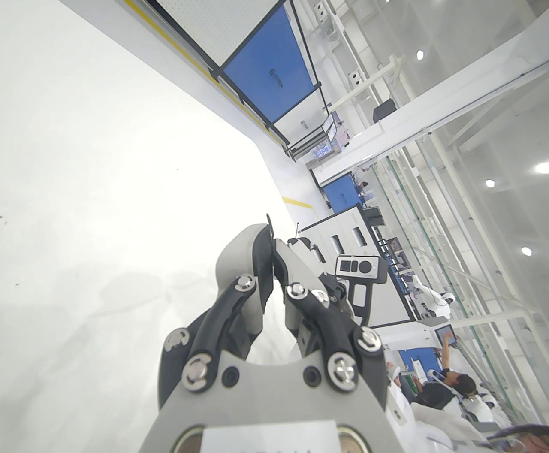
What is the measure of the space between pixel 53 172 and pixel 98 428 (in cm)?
21.3

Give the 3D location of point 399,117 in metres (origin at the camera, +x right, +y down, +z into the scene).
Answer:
(2.082, -2.008, 3.150)

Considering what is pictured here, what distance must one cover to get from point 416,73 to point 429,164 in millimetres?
1797

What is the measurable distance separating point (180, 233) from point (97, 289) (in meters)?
0.114

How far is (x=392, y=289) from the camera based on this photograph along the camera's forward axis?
1.010 meters

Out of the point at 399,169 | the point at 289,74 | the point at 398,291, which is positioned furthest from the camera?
the point at 399,169

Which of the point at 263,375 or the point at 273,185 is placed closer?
the point at 263,375

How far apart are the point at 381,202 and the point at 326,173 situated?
216.9 cm

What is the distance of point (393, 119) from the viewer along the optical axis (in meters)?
3.191

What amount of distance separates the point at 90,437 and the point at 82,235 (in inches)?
6.11

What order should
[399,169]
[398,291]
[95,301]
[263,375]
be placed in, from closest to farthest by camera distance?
[263,375], [95,301], [398,291], [399,169]

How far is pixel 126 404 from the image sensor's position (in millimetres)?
150

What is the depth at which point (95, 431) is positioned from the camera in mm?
129

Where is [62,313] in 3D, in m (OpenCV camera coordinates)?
(-0.159, 0.056, 0.143)

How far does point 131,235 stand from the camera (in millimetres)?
209

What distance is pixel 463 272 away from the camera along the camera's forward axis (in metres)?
4.340

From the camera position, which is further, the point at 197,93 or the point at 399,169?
the point at 399,169

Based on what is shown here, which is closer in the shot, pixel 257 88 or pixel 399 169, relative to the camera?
pixel 257 88

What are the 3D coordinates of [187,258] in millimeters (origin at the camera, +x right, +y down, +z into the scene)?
(-114, 26, 258)

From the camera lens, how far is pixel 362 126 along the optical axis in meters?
4.512

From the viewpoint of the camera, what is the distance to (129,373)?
6.33 inches

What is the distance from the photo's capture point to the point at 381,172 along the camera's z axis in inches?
197.68

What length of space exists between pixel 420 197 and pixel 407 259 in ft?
5.213
